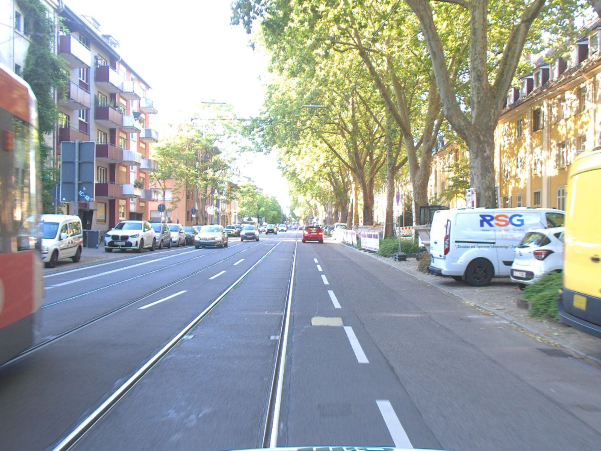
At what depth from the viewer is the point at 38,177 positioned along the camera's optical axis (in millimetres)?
7153

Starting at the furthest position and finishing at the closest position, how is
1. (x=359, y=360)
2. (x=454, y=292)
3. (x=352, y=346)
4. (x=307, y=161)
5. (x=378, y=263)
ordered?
(x=307, y=161)
(x=378, y=263)
(x=454, y=292)
(x=352, y=346)
(x=359, y=360)

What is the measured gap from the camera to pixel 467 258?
1567 centimetres

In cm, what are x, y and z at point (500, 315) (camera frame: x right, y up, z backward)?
(363, -156, -1093)

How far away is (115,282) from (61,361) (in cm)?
923

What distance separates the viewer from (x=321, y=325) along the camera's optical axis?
9190 mm

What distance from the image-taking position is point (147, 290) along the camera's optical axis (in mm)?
13708

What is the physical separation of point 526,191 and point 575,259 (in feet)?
134

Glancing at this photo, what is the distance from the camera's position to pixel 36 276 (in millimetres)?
6500

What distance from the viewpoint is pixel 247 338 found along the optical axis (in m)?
8.00

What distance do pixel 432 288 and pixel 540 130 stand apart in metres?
31.8

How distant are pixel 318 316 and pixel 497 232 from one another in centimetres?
748

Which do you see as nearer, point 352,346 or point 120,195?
point 352,346

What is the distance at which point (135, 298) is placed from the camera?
1232 centimetres

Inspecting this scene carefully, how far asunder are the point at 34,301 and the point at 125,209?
48999 mm

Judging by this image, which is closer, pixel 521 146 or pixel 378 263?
pixel 378 263

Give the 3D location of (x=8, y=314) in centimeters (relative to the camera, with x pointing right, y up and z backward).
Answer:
(-268, -78, -563)

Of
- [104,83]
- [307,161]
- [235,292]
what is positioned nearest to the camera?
[235,292]

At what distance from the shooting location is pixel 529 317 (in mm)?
10464

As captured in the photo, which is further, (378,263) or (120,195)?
(120,195)

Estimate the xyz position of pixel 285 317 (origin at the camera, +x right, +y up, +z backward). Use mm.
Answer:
(-250, -1431, -9925)

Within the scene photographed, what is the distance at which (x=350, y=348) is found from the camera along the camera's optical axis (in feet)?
24.4

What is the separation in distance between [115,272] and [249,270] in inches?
167
